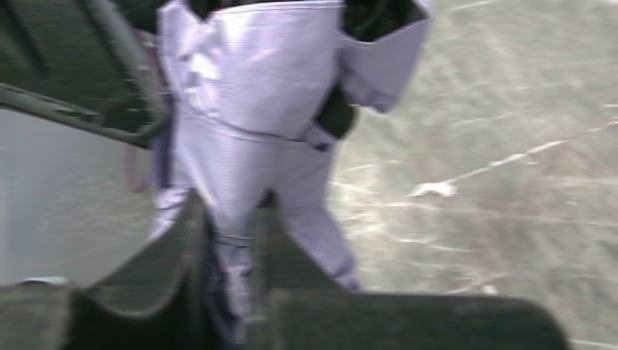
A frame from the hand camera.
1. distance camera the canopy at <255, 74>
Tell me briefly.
I'd estimate 11.6 centimeters.
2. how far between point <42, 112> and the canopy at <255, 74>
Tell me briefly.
That's roughly 6.7 centimeters.
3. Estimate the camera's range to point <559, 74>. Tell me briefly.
The depth is 37.7 centimeters.
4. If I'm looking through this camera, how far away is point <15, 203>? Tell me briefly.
The depth is 68.3 centimeters.
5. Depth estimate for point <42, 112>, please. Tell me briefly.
13.4 centimeters, roughly.
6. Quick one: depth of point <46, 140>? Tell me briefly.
The depth is 68.2 centimeters.
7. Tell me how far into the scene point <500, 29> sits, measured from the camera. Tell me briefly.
I'd say 40.5 centimeters.
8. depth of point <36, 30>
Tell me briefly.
13.1 centimeters, roughly.
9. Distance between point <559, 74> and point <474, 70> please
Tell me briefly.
Roughly 6.1 centimeters.
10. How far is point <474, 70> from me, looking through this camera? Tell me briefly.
Estimated at 40.8 centimeters.
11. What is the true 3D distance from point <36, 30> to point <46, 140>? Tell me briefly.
63.1 centimeters or so.
